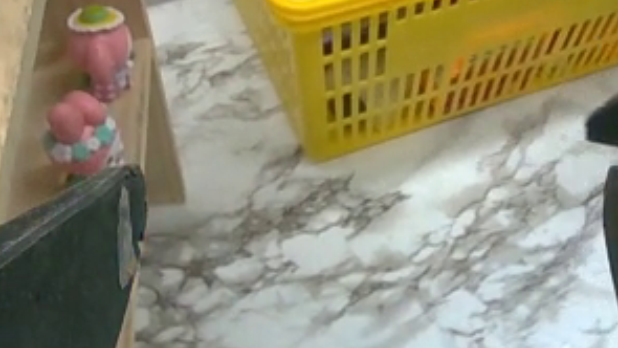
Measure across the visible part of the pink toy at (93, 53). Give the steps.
Physical size ≈ 3.9 cm
Opposite edges: (68, 53), (133, 53)
Size in pixels = 133 − 68 = 65 px
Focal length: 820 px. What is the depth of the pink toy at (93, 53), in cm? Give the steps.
Depth = focal length × physical size ÷ size in pixels = 820 × 3.9 ÷ 65 = 49.2 cm
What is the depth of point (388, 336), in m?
0.670
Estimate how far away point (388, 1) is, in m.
0.596
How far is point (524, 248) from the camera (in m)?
0.733
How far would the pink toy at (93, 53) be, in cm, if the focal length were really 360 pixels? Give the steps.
Depth = focal length × physical size ÷ size in pixels = 360 × 3.9 ÷ 65 = 21.6 cm
